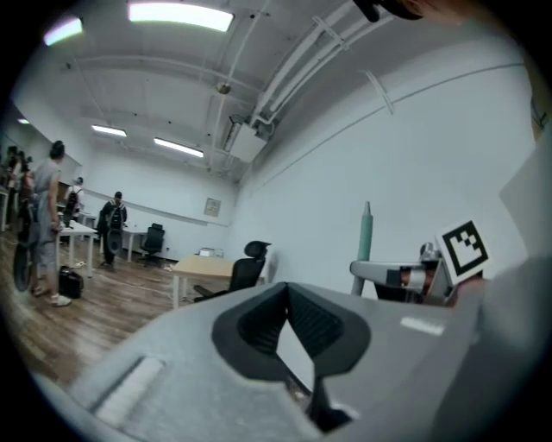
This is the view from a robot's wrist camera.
1. How far away from the viewer does the spot at pixel [259, 142] sit (meters)? Reply in plain English.
Maybe 2.035 metres.
2. Which one is closer up, the spot at pixel [192, 124] or the spot at pixel [208, 267]? Reply in plain English.
Going with the spot at pixel [208, 267].
3. Can you see whether the spot at pixel [380, 200] or the spot at pixel [323, 237] is farther from the camera? Reply in plain English.
The spot at pixel [323, 237] is deeper.
4. Let me know the depth of the spot at pixel [324, 147]. [meters] Reply in plain English.
1.067 metres, roughly.
5. please estimate depth for the spot at pixel [321, 180]
[meters] Reply in plain English.
It's about 1.027 metres away.
6. Straight-line distance, the spot at pixel [259, 142] to the spot at pixel [192, 124] (meters)? Reply in plain English.
Roughly 1.795 metres.
